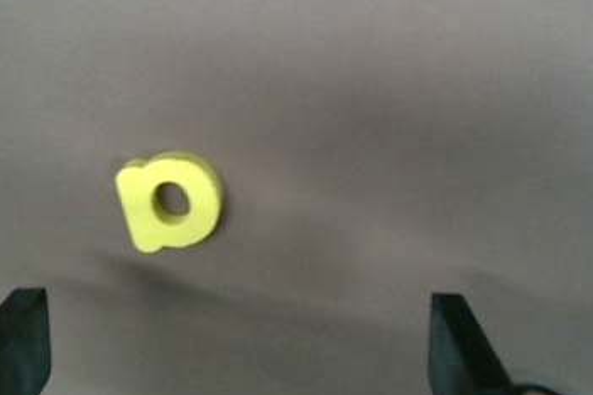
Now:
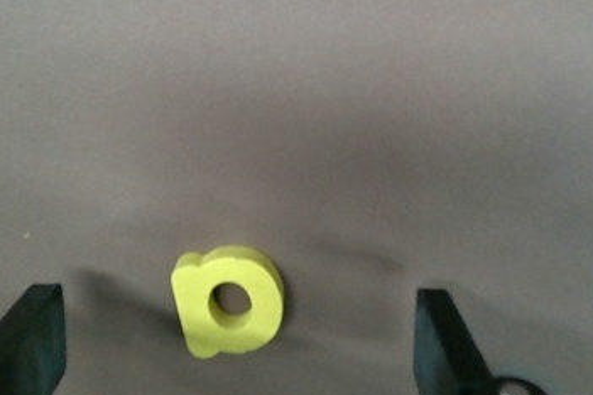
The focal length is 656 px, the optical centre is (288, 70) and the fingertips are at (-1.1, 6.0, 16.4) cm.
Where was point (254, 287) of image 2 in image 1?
[192, 187]
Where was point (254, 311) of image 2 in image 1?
[193, 209]
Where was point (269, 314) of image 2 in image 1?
[206, 211]
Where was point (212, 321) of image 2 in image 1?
[154, 219]
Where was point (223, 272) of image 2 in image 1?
[164, 173]
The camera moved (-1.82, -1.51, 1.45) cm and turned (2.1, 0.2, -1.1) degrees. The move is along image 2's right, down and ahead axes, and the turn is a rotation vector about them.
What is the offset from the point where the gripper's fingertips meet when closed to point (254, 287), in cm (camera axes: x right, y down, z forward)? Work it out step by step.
Same point in image 1: (192, 187)
Lens distortion: small
Without the rotation = (192, 187) rotated by (-2.1, -0.2, 1.1) degrees = (186, 210)
Disparity in y = 210 - 287 = -77 px
Pixels from centre = 210 - 70 = 140 px
Depth = (focal length · move down - pixels from centre · move ahead) / disparity = (656 · (-1.51) - 140 · 1.45) / (-77) = (-990.56 - 203) / (-77) = -1193.56 / (-77) = 15.5 cm
Right of the camera = (x - centre x) · depth / focal length = (254 - 288) · 15.5 / 656 = -0.8 cm
Down from the camera = (y - centre y) · depth / focal length = (287 - 70) · 15.5 / 656 = 5.1 cm
From the fingertips = (right, down, depth) - fingertips = (-0.8, 5.1, 15.5) - (-1.1, 6.0, 16.4) = (0.3, -0.9, -0.9) cm
Between the fingers? yes
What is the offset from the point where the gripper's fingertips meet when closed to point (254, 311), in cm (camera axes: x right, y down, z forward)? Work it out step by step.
Same point in image 1: (193, 209)
Lens distortion: small
Without the rotation = (193, 209) rotated by (-2.1, -0.2, 1.1) degrees = (187, 233)
Disparity in y = 233 - 311 = -78 px
Pixels from centre = 233 - 70 = 163 px
Depth = (focal length · move down - pixels from centre · move ahead) / disparity = (656 · (-1.51) - 163 · 1.45) / (-78) = (-990.56 - 236.35) / (-78) = -1226.91 / (-78) = 15.7 cm
Right of the camera = (x - centre x) · depth / focal length = (254 - 288) · 15.7 / 656 = -0.8 cm
Down from the camera = (y - centre y) · depth / focal length = (311 - 70) · 15.7 / 656 = 5.8 cm
From the fingertips = (right, down, depth) - fingertips = (-0.8, 5.8, 15.7) - (-1.1, 6.0, 16.4) = (0.3, -0.2, -0.7) cm
Between the fingers? yes
